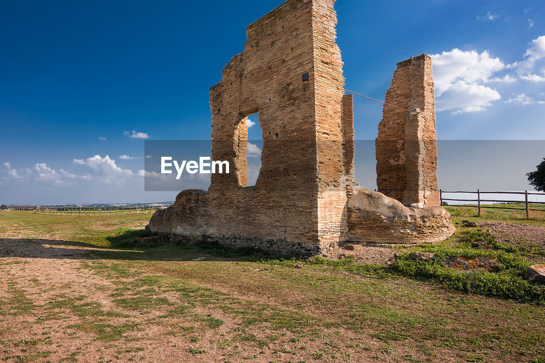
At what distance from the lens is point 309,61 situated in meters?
9.34

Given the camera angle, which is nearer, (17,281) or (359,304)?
(359,304)

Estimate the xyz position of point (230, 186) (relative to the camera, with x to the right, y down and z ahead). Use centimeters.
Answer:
(-165, 19, 1214)

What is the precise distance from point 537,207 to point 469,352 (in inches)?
1013

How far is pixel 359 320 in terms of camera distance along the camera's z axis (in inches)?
189

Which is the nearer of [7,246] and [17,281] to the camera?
[17,281]

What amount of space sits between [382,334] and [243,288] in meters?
3.07

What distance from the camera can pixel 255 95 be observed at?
445 inches

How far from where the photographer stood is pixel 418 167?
1202 centimetres

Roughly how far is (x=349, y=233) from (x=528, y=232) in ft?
19.2

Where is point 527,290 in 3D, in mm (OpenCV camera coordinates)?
(4319, 1839, 5801)

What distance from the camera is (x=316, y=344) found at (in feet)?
13.1

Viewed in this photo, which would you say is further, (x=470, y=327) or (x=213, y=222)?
(x=213, y=222)

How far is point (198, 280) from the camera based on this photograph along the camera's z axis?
7.24m

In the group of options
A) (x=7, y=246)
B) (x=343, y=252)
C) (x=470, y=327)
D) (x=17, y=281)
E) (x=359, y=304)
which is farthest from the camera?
(x=7, y=246)

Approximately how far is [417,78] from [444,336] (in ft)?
35.2

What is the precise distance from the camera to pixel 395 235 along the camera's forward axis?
9295mm

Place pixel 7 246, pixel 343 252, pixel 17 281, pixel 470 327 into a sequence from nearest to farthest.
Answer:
1. pixel 470 327
2. pixel 17 281
3. pixel 343 252
4. pixel 7 246

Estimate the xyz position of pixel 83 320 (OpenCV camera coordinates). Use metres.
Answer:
(-2.79, 2.05, 4.53)

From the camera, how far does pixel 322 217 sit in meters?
9.09

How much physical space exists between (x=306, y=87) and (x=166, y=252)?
7737mm

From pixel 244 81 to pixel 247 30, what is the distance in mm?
1919

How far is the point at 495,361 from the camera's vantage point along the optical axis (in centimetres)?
363
